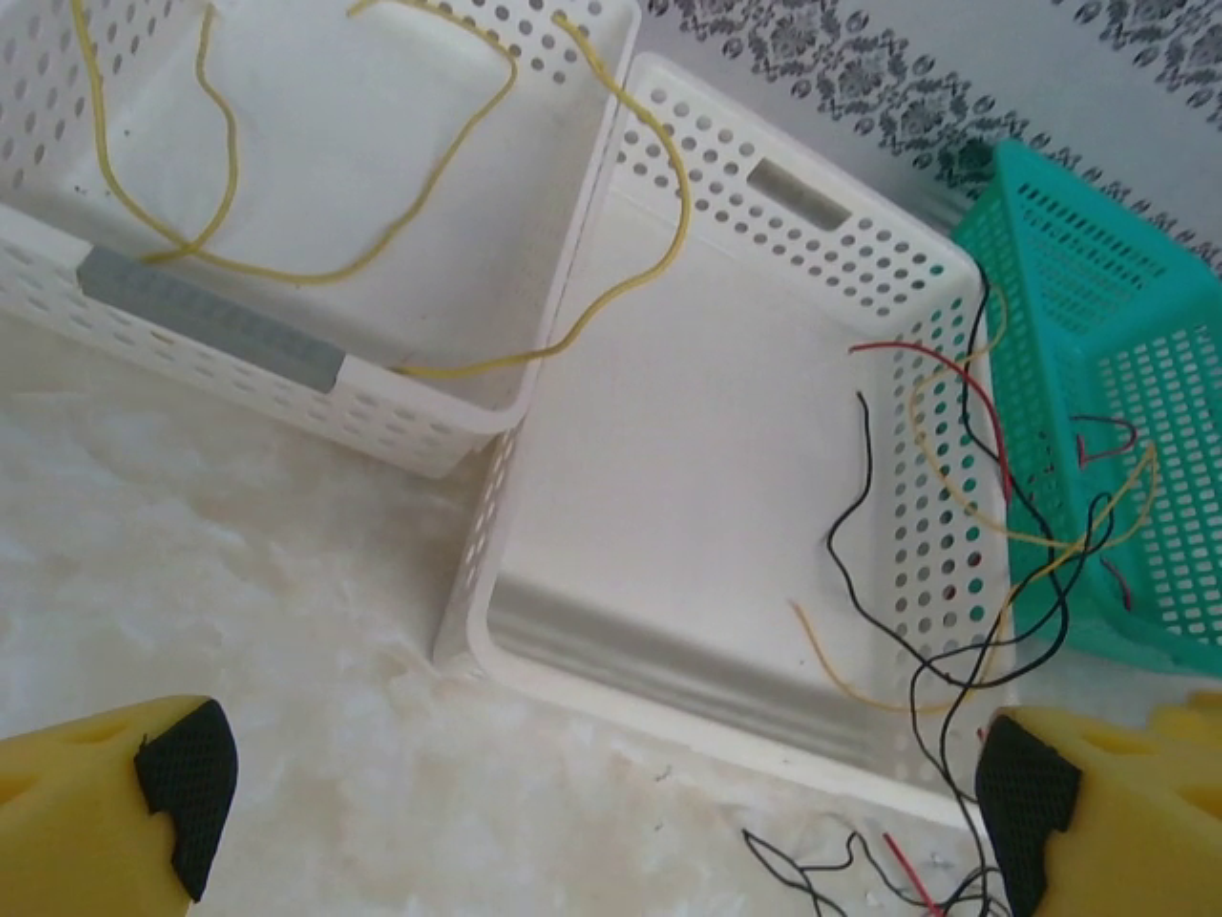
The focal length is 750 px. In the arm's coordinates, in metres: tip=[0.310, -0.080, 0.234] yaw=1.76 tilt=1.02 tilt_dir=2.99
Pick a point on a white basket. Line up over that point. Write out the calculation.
White basket: at (673, 482)
Going straight down, the gripper lands at: (306, 808)
Offset right in the picture: about 0.155 m
Offset up in the picture: about 0.162 m
Picture right, in the arm's axes = (cos(yaw), sin(yaw)) = (cos(1.76), sin(1.76)) = (-0.188, 0.982)
Picture up, in the arm's axes = (-sin(yaw), cos(yaw)) = (-0.982, -0.188)
Move = offset right * picture right + offset up * picture up = 0.155 * (-0.188, 0.982) + 0.162 * (-0.982, -0.188) = (-0.188, 0.122) m
New position = tip + move = (0.310, -0.080) + (-0.188, 0.122) = (0.122, 0.042) m
Distance to move = sqrt((-0.188)^2 + 0.122^2) = 0.224 m
Lined up to begin with (within 0.02 m)? 0.224 >= 0.02, so no
